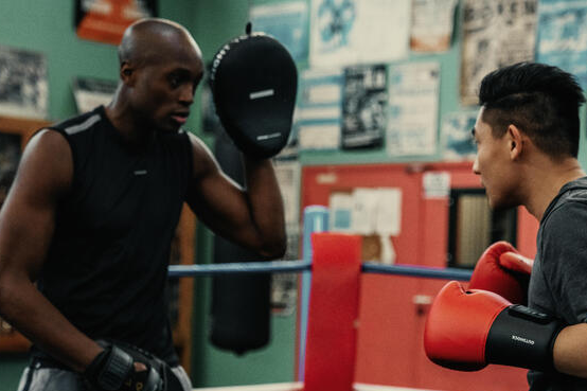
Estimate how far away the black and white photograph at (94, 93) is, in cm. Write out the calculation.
Edges: (72, 92), (115, 92)
Physical span: about 28.8 cm
Span in the image = 115 - 72 = 43 px
Focal length: about 930 px
Distance from the camera = focal length * physical span / span in the image = 930 * 28.8 / 43 = 622.9 cm
